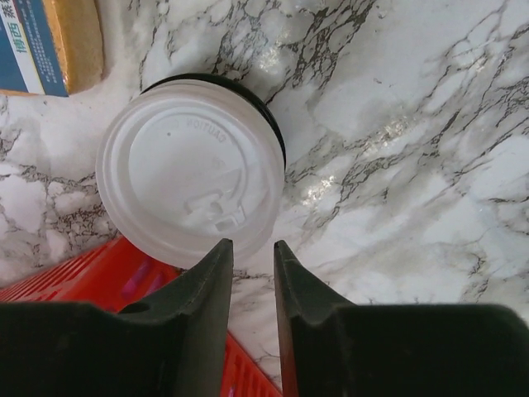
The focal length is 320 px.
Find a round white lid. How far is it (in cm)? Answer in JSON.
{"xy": [188, 175], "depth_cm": 17.2}
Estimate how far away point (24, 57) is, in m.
0.15
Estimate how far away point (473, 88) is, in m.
0.16
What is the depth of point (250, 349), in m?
0.30
